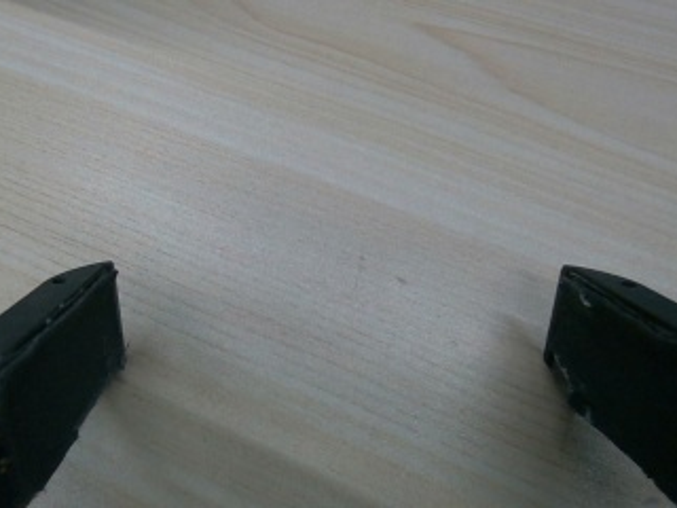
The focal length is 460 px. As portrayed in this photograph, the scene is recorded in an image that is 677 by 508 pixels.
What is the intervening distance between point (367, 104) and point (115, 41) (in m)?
0.082

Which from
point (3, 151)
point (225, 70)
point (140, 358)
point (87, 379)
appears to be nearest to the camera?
point (87, 379)

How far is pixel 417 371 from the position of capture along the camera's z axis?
9.9cm

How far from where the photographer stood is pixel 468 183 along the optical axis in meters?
0.124

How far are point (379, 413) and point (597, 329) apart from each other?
4.2 centimetres

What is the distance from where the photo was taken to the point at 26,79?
12.8cm

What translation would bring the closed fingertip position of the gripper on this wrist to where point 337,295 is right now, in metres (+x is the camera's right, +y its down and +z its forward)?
(0.002, 0.003, -0.007)

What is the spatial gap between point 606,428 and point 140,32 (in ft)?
0.517

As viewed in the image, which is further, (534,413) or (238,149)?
(238,149)

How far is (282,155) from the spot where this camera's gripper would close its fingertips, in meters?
0.037

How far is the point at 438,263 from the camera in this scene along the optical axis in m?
0.112

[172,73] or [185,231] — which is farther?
[172,73]

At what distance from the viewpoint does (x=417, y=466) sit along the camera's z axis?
9.0 cm

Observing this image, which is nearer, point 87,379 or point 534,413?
point 87,379

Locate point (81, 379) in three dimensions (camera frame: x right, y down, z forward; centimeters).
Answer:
(-4.0, 2.0, 6.8)

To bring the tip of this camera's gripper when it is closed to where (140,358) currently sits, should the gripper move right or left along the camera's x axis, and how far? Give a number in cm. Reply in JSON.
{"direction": "left", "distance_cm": 4.0}

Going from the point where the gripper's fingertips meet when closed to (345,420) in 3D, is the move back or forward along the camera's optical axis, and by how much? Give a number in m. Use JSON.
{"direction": "back", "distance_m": 0.020}

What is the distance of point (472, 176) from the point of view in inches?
4.91

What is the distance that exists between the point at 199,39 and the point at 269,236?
75mm

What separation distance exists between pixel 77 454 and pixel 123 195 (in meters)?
0.061

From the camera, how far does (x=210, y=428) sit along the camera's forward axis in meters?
0.090

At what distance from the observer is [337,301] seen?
0.344ft

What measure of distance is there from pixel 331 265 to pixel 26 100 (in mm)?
101

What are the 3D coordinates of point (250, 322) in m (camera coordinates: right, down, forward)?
(-0.020, 0.015, 0.101)

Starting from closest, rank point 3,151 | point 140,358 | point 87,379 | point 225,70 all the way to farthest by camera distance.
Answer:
point 87,379, point 140,358, point 3,151, point 225,70

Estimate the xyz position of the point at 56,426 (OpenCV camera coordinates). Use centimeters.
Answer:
(-4.0, 2.5, 6.2)

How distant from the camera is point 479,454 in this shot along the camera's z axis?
93mm
